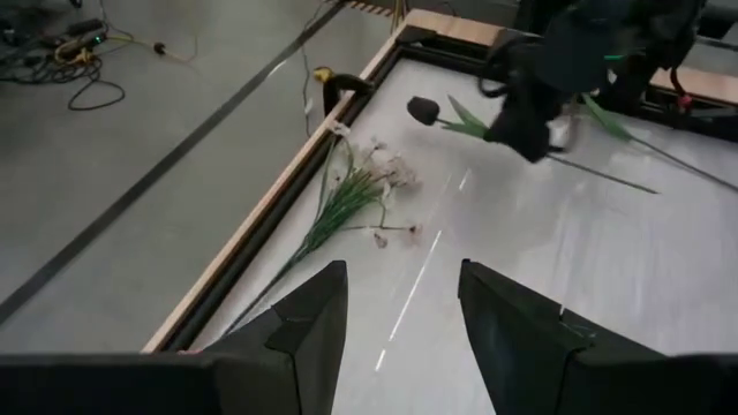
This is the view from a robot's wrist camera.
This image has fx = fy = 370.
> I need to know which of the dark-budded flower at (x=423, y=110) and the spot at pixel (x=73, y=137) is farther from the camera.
The farther one is the spot at pixel (x=73, y=137).
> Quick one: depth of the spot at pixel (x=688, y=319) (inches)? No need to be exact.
The depth is 15 in.
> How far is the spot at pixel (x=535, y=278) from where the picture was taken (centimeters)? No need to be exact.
Maybe 42 cm.
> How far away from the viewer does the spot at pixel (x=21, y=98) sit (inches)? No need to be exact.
I'd estimate 78 in.
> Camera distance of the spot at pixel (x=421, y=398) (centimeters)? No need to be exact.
It's about 35 cm away.
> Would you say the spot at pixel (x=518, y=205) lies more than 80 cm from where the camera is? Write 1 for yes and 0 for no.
0
